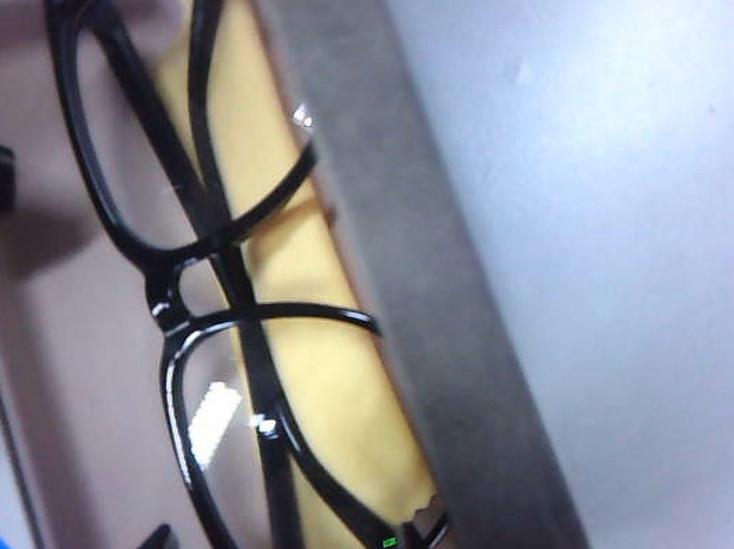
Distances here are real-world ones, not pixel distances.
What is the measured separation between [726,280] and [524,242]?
3.8cm

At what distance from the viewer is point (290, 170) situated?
0.149 meters

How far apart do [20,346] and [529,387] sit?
141 millimetres

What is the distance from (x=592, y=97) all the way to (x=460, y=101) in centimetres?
2.6

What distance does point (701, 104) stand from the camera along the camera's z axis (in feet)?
0.406

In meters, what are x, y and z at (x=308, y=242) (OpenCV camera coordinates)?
(-0.014, -0.008, 0.149)

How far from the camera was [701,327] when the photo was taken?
0.125m

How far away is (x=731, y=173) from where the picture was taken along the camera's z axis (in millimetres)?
123

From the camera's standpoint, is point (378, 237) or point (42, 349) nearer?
point (378, 237)

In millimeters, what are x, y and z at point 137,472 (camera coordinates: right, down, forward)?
(-62, 54, 169)

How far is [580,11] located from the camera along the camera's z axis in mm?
130

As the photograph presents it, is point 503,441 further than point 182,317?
No

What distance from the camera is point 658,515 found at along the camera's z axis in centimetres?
12.8

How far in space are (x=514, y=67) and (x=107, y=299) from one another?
0.387ft

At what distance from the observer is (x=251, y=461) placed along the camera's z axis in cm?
15.7

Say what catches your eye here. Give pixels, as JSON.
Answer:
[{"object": "glasses", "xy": [194, 299]}]

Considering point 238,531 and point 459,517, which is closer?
point 459,517

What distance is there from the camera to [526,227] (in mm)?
134
